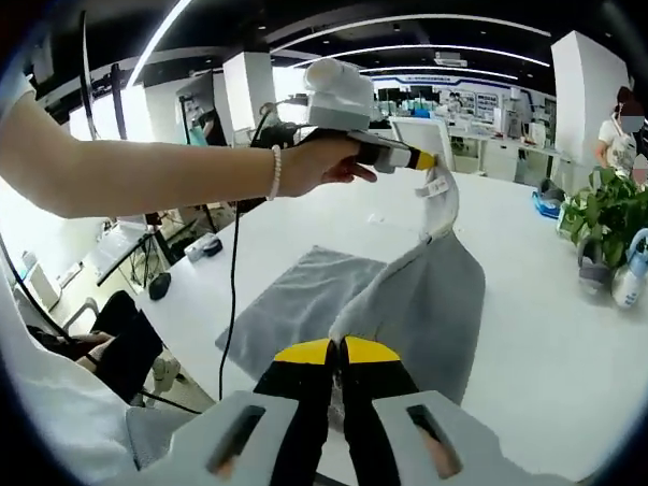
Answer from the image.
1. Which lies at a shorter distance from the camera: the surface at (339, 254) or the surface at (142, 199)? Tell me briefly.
Closer: the surface at (142, 199)
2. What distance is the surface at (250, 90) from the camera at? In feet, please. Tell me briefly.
About 11.6 ft.
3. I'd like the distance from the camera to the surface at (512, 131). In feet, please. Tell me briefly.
Maybe 6.9 ft.
